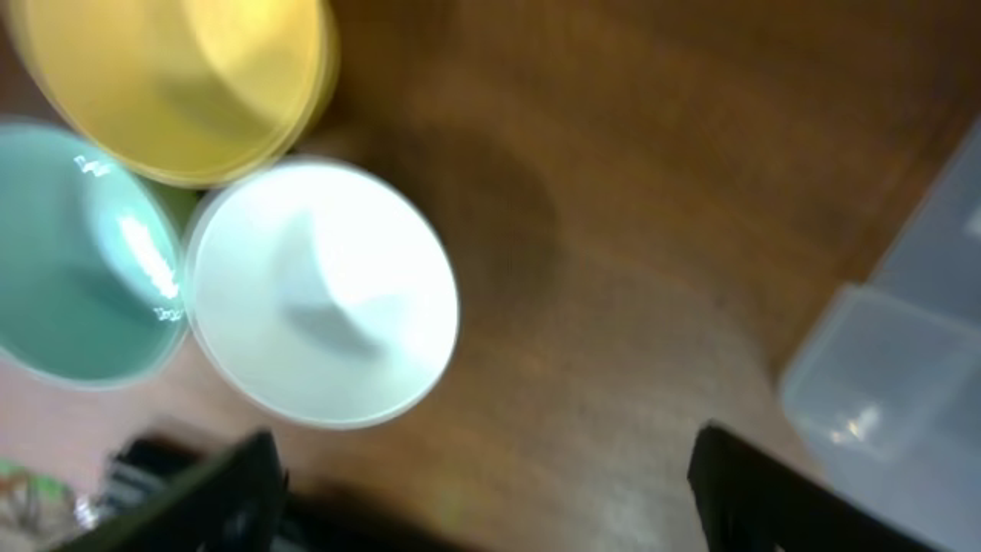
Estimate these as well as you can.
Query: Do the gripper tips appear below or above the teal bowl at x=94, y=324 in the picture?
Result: below
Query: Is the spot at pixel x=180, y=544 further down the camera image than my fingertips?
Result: yes
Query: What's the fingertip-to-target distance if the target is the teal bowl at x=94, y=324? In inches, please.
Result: 10.8
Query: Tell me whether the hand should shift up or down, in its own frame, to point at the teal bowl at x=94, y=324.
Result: down
